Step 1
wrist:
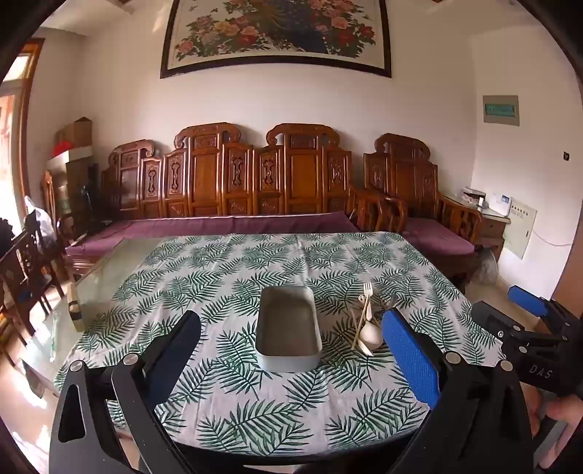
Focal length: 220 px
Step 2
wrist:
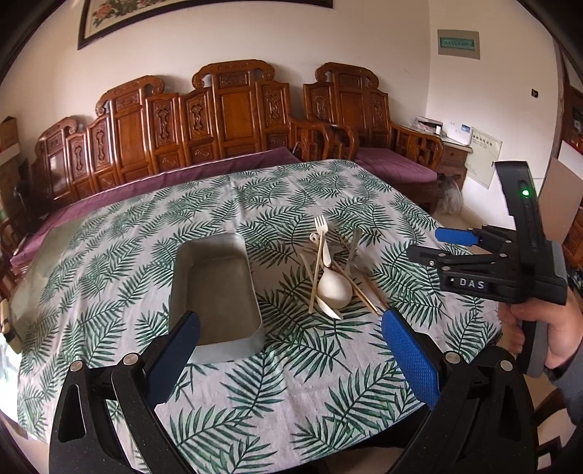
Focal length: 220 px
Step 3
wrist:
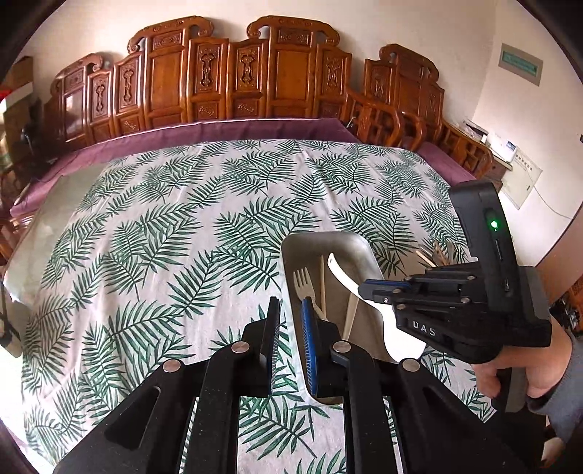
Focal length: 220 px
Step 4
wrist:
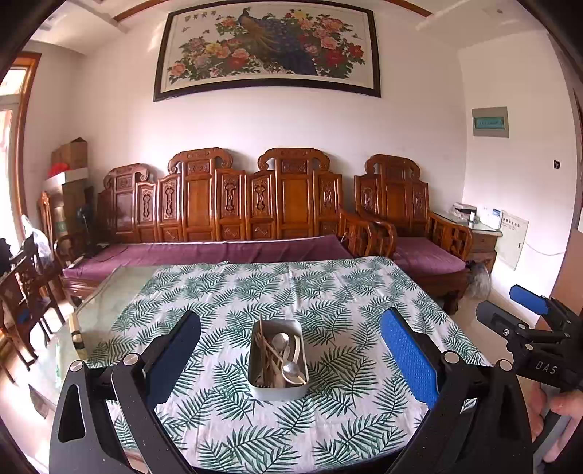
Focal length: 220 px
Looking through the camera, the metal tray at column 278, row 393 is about 372 mm away.
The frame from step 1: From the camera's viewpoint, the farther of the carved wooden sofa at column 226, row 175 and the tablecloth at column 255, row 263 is the carved wooden sofa.
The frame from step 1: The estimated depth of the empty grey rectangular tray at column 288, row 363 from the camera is 362 mm.
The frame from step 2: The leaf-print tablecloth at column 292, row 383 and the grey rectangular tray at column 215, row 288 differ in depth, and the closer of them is the leaf-print tablecloth.
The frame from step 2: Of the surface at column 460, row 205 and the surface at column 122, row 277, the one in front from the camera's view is the surface at column 122, row 277.
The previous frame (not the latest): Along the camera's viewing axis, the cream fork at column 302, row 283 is 293 mm out.
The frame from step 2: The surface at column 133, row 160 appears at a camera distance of 1088 mm.
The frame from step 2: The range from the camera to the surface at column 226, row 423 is 196 mm.
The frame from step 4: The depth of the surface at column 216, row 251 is 1363 mm.
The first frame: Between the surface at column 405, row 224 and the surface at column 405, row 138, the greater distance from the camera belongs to the surface at column 405, row 138.
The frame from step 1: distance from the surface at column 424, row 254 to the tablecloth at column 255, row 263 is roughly 938 mm
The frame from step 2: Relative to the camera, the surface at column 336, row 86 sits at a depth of 1242 mm.
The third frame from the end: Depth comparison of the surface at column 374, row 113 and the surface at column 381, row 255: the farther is the surface at column 374, row 113.
